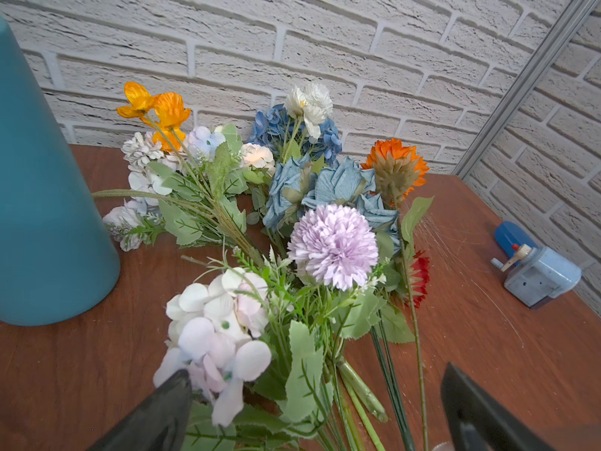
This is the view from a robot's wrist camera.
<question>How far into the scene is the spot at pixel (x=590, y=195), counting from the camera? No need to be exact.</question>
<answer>Roughly 477 millimetres.</answer>
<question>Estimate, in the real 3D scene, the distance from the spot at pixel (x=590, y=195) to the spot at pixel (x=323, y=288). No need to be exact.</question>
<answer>658 millimetres or so.</answer>
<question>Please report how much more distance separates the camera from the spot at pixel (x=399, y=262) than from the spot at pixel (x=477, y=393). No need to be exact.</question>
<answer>Close to 255 millimetres.</answer>
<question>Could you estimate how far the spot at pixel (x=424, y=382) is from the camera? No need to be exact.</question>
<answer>Looks like 283 millimetres.</answer>
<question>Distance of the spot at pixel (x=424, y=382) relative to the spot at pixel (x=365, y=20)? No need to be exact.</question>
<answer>My estimate is 522 millimetres.</answer>
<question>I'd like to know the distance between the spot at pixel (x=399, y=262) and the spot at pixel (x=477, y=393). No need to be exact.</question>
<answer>Roughly 266 millimetres in a straight line.</answer>
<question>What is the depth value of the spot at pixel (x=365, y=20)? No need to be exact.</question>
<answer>I'd estimate 431 millimetres.</answer>
